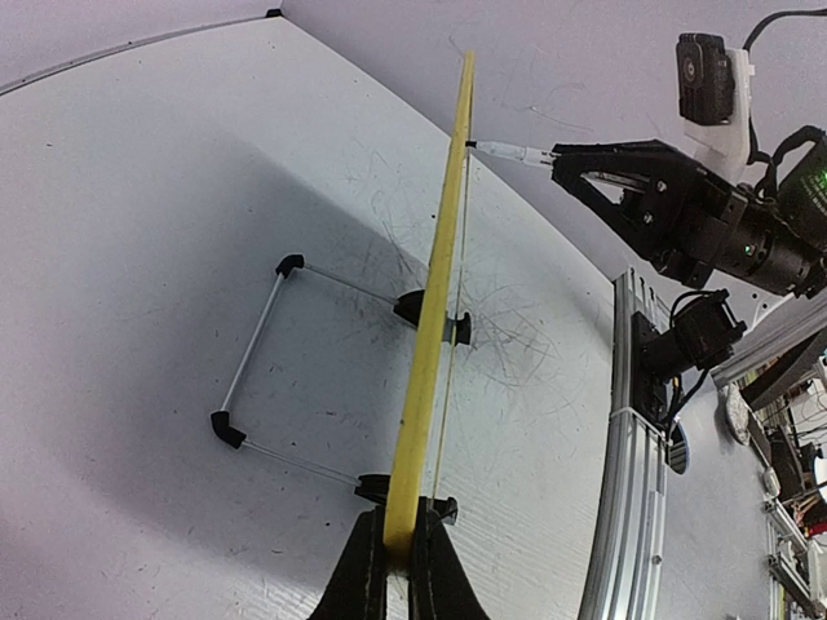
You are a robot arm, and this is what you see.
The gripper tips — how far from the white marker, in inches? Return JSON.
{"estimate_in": 8.3}
